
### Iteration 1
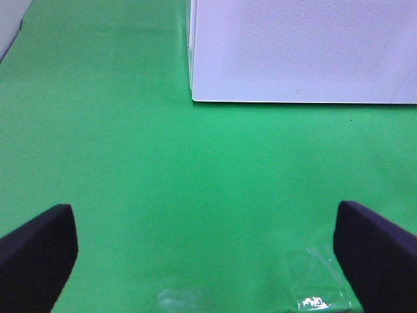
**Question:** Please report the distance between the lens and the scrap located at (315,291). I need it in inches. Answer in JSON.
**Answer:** {"result_in": 13.6}


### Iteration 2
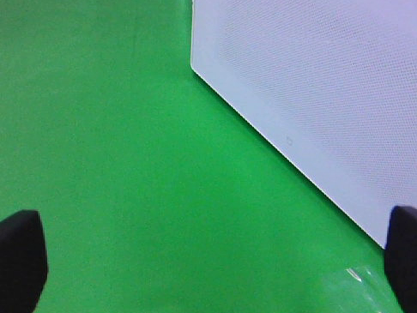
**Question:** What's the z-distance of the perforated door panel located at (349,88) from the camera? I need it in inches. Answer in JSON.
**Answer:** {"result_in": 13.0}

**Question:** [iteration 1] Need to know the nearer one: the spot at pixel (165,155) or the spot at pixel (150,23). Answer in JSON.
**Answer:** {"result": "spot at pixel (165,155)"}

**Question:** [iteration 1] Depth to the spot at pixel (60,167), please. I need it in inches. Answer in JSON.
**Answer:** {"result_in": 17.2}


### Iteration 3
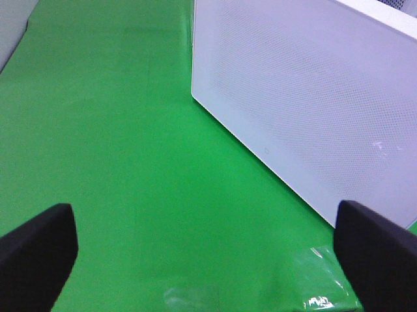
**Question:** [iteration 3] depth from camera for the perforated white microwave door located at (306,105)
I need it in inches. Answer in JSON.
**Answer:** {"result_in": 13.3}

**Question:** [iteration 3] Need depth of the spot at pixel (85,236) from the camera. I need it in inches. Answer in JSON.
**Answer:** {"result_in": 14.7}

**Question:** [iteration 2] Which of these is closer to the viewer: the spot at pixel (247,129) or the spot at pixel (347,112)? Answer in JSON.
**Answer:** {"result": "spot at pixel (347,112)"}

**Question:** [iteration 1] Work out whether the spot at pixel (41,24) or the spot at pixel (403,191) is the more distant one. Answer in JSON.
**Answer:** {"result": "spot at pixel (41,24)"}

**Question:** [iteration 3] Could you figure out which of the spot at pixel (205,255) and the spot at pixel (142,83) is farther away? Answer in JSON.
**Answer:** {"result": "spot at pixel (142,83)"}

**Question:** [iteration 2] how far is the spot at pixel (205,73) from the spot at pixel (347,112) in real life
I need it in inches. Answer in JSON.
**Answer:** {"result_in": 8.2}

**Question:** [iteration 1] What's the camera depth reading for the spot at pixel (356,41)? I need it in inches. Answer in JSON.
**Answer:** {"result_in": 17.9}

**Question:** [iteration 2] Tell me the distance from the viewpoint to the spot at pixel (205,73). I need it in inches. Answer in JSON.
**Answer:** {"result_in": 19.9}

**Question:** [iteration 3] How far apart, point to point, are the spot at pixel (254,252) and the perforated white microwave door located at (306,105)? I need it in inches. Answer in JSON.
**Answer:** {"result_in": 6.9}

